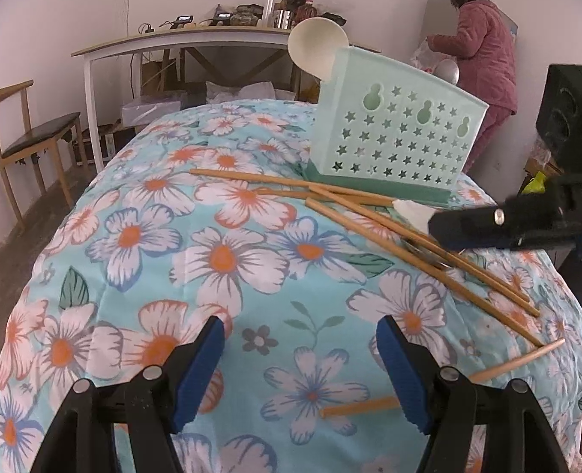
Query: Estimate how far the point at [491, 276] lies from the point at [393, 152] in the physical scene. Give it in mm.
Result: roughly 148 millimeters
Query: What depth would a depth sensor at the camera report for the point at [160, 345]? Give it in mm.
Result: Roughly 107 millimeters.
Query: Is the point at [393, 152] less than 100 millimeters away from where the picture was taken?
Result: No.
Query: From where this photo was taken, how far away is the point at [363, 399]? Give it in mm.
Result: The camera is 101 millimeters from the point at [363, 399].
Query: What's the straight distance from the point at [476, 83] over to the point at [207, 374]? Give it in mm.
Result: 1312 millimeters or so.
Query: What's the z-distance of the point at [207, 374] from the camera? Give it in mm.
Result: 86 millimeters from the camera.
